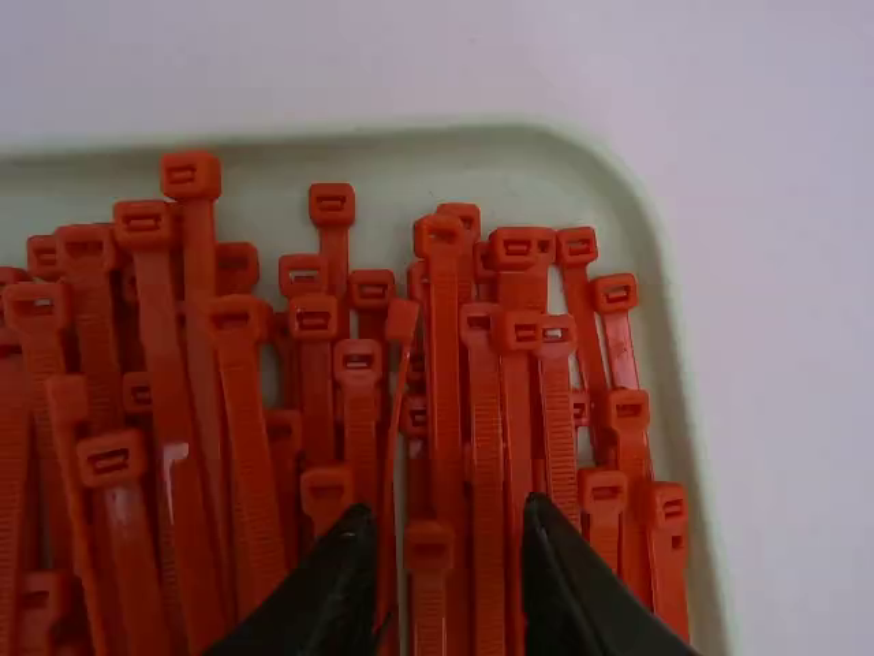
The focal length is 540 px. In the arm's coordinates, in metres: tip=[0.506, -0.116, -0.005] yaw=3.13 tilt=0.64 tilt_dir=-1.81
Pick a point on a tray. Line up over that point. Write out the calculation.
Tray: pixel (529, 174)
Spot straight below the gripper: (446, 521)
Error right in the image ≈ 0.020 m
Error up in the image ≈ 0.074 m
Image right, in the arm's axes = (cos(yaw), sin(yaw)) = (cos(3.13), sin(3.13)) = (-1.000, 0.012)
Image up, in the arm's axes = (-sin(yaw), cos(yaw)) = (-0.012, -1.000)
Move = error right × image right + error up × image up = 0.020 × (-1.000, 0.012) + 0.074 × (-0.012, -1.000) = (-0.021, -0.074) m
Target = tip + move = (0.506, -0.116) + (-0.021, -0.074) = (0.485, -0.190) m
Distance to move = √((-0.021)² + (-0.074)²) = 0.077 m
Lined up before the move (within 0.02 m)? 0.077 ≥ 0.02, so no
